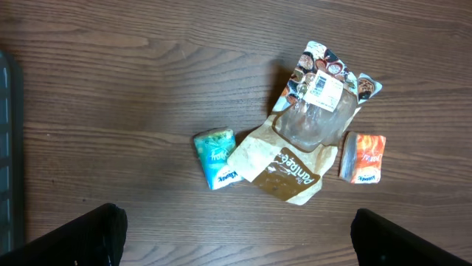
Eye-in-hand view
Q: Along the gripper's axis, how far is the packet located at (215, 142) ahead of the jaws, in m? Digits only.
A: 0.202
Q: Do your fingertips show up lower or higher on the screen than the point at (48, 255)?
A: Higher
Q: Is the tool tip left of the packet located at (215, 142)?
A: No
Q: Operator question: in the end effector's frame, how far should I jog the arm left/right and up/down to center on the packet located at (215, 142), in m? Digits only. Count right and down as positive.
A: (-0.028, 0.074)
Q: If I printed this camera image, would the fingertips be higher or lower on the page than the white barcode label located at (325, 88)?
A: Lower
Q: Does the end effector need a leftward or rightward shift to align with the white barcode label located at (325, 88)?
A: right
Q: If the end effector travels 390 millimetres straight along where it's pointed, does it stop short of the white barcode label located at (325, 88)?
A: No
